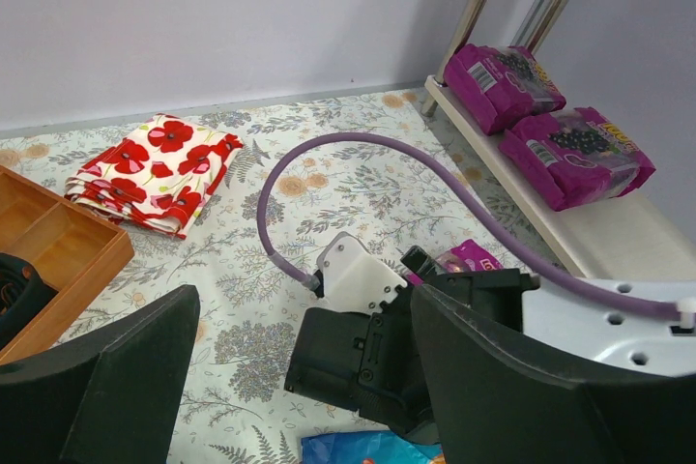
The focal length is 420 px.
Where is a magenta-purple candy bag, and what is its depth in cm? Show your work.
Position in the image: (500, 84)
Opposite edges: (470, 45), (525, 116)
Size in the image = sqrt((525 - 470)^2 + (116 - 45)^2) = 90 px
Actual size ≈ 13.8 cm
Distance = focal length * actual size / size in the image = 420 * 13.8 / 90 = 64.4 cm
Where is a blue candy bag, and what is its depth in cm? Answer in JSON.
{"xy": [358, 447], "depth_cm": 39.7}
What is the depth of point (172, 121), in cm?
58.8
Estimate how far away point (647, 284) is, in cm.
18.4
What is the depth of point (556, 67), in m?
0.80
